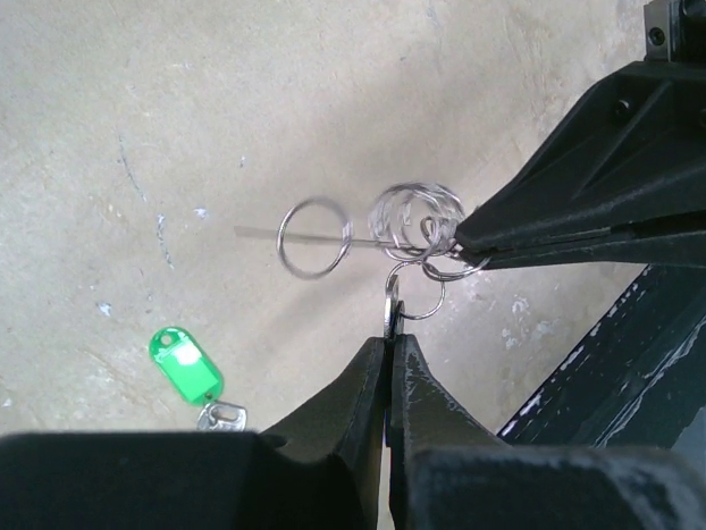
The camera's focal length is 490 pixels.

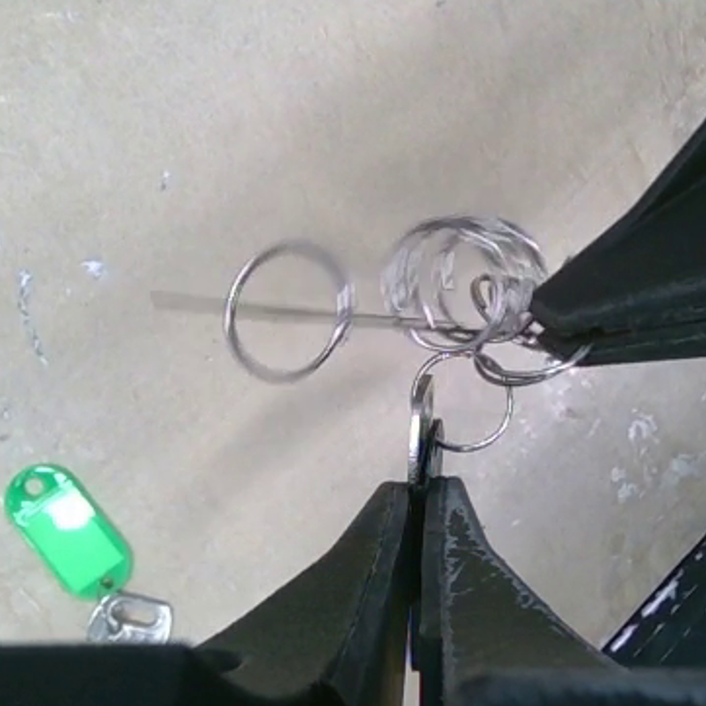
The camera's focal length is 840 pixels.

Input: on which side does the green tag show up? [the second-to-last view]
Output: Left
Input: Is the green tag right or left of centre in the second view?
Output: Left
